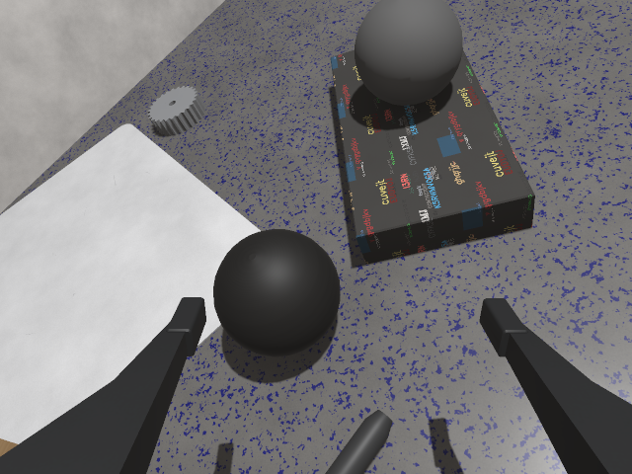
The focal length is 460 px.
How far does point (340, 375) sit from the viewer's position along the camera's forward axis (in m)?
0.242

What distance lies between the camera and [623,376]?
20.2 centimetres

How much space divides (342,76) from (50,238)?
0.276 meters

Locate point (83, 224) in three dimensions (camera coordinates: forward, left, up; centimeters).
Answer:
(38.7, 19.6, 1.0)

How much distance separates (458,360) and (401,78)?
6.33 inches

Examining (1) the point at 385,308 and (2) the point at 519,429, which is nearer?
(2) the point at 519,429

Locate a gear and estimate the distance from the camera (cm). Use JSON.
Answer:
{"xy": [177, 111], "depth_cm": 42.0}

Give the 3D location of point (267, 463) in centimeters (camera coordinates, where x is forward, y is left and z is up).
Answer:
(22.6, 2.4, -11.1)

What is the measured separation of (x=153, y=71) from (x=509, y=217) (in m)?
0.436

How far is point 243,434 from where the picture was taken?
23.9cm

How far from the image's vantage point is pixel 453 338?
23.5 cm

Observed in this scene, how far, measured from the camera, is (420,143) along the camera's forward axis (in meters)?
0.285

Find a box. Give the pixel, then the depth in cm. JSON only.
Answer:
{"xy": [427, 167], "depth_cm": 27.2}

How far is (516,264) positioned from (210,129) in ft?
0.941

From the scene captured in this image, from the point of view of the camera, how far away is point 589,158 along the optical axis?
27.6 cm

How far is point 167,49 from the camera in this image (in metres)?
0.856

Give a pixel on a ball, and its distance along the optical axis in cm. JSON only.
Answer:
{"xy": [276, 292], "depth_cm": 21.1}

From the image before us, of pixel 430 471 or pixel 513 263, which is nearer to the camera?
pixel 430 471

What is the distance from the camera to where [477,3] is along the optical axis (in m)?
0.410
